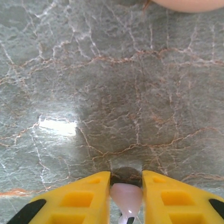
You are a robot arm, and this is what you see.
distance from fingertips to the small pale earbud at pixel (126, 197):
0.3 in
